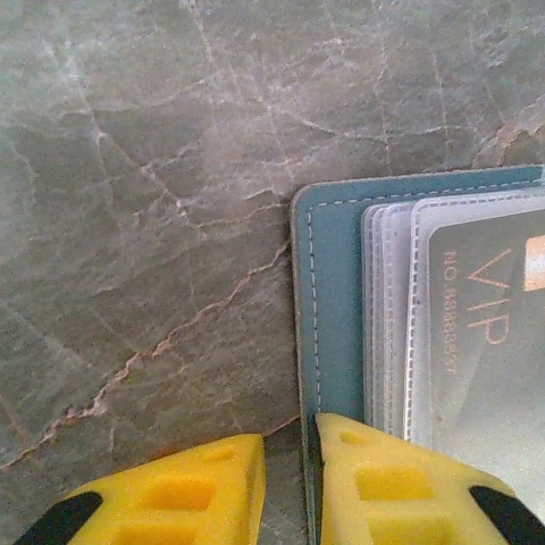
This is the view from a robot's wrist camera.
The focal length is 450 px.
Is 10 centimetres more than the distance from the fingertips to the grey credit card marked VIP at (522, 341)?
A) Yes
B) No

A) Yes

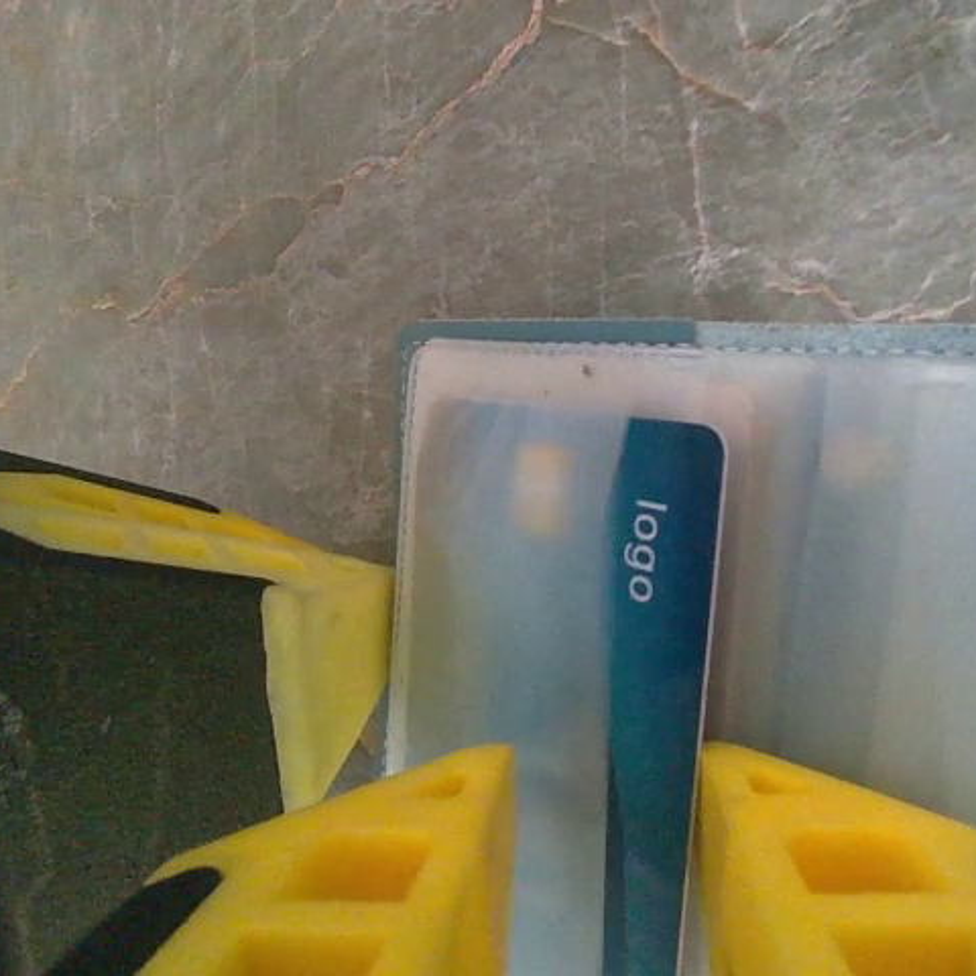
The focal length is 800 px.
Is 4 centimetres more than the distance from the fingertips to the blue card at (661, 613)?
A) Yes
B) No

A) Yes

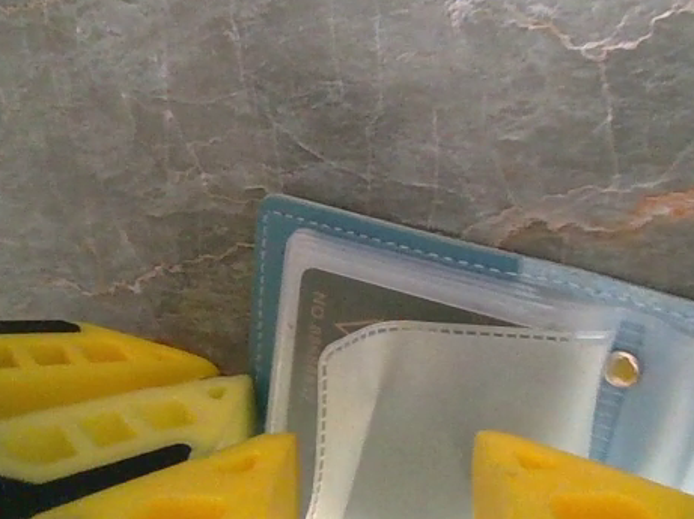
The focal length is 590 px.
Is 5 centimetres more than the distance from the fingertips to the pale sleeve at (468, 379)?
A) No
B) Yes

B) Yes

